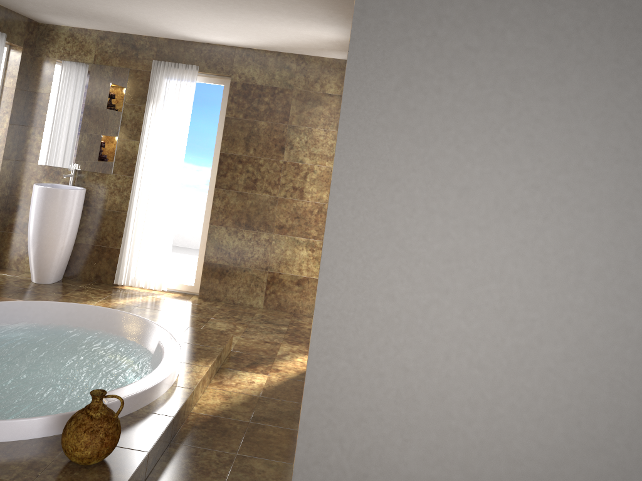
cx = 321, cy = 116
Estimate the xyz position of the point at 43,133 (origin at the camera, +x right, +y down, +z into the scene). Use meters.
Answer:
(-2.81, 0.17, 5.48)

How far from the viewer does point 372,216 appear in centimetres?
145

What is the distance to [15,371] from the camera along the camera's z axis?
119 inches

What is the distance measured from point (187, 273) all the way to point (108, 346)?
109 inches

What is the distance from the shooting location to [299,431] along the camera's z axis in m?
1.41

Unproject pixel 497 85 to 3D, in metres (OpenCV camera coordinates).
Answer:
(0.48, -0.08, 1.46)

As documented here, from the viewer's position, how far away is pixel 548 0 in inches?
58.1

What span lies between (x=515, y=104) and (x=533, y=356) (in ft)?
2.14

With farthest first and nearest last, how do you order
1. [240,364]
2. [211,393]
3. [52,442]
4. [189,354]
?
[240,364]
[189,354]
[211,393]
[52,442]

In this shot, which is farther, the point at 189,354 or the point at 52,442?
the point at 189,354

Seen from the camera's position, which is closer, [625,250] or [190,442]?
[625,250]

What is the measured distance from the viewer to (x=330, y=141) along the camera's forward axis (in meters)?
5.30

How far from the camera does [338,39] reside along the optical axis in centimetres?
454

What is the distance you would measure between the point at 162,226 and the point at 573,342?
451 centimetres

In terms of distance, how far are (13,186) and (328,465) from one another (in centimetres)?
512

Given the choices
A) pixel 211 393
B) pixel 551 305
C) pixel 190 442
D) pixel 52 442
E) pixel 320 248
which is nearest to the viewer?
pixel 551 305

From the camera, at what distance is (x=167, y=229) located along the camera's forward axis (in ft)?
17.3

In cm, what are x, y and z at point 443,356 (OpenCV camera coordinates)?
(32, 62, 141)

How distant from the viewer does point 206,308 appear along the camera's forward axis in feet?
16.3

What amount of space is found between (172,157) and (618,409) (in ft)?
15.0

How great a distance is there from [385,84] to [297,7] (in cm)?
238

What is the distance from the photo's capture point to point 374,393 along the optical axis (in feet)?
4.63

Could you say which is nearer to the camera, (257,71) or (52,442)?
(52,442)
